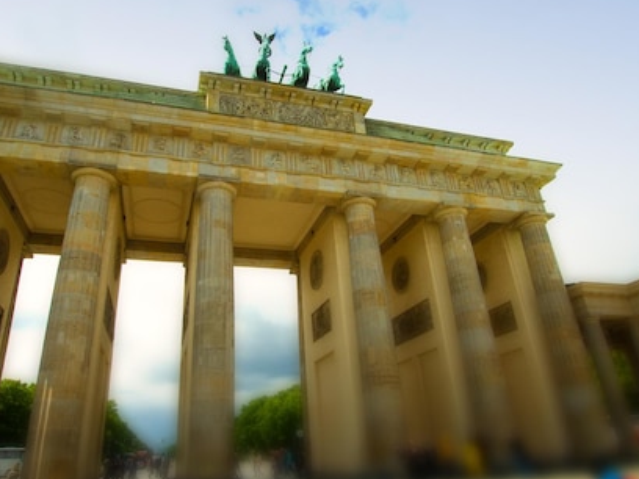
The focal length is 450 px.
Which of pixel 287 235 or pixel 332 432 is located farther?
pixel 287 235

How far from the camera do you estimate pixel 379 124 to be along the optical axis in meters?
19.8

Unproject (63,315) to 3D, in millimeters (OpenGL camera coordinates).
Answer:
(-7055, -2082, -12043)

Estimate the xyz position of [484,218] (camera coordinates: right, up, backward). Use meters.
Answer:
(6.95, 0.91, -19.86)

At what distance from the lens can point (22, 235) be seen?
17987 millimetres

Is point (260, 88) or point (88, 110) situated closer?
point (88, 110)

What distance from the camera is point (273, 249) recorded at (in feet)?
73.2

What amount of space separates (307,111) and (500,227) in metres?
9.72

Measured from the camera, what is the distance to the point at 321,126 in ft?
59.8

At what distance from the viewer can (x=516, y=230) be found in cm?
2008

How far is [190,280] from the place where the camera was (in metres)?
16.9

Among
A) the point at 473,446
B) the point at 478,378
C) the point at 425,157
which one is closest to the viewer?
the point at 473,446

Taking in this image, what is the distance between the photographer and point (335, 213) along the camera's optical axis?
17.9 metres

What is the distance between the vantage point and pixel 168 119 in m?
15.4

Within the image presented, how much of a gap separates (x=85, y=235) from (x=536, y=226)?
17109 mm

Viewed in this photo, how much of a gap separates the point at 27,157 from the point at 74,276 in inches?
175

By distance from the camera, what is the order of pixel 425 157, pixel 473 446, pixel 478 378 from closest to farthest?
pixel 473 446
pixel 478 378
pixel 425 157

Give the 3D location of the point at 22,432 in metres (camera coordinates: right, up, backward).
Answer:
(-27.65, -17.98, -40.47)

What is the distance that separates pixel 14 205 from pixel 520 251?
2028 cm

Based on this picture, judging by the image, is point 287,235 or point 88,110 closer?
point 88,110

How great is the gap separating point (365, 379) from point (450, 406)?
12.7 feet

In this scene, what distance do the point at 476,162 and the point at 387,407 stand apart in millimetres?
10805

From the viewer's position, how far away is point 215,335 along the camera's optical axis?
42.9ft
